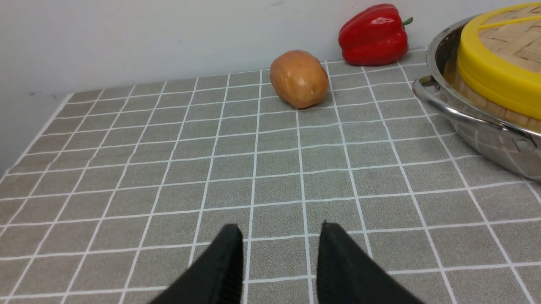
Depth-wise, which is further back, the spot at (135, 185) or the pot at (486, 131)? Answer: spot at (135, 185)
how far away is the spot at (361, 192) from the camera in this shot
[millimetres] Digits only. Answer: 335
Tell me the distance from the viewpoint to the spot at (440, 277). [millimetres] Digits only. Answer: 264
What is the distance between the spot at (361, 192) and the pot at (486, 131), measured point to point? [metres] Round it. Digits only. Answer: 0.11
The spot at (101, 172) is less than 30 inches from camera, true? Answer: Yes.
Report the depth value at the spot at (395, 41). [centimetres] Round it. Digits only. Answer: 48
